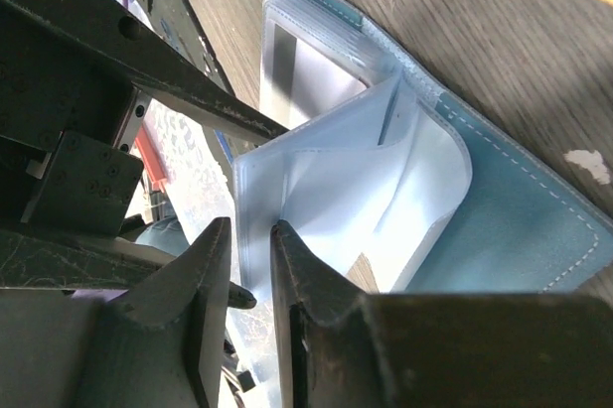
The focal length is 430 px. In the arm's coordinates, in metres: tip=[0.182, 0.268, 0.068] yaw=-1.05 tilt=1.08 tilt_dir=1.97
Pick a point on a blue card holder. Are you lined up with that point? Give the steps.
Blue card holder: pixel (530, 239)
Spot straight below the gripper: (387, 169)
Error right in the image ≈ 0.058 m
Error up in the image ≈ 0.025 m (measured in the arm's xy plane; from this camera angle, the point appears below the landing spot)
Image right, in the arm's axes = (cos(yaw), sin(yaw)) = (cos(-1.05), sin(-1.05)) = (0.498, -0.867)
Image up, in the arm's axes = (-sin(yaw), cos(yaw)) = (0.867, 0.498)
Move = error right × image right + error up × image up = 0.058 × (0.498, -0.867) + 0.025 × (0.867, 0.498) = (0.051, -0.038) m
Goal = tip + move = (0.182, 0.268) + (0.051, -0.038) = (0.233, 0.230) m
Length of the move = √(0.051² + (-0.038)²) = 0.064 m
Lined up (within 0.02 m)? 0.064 ≥ 0.02, so no
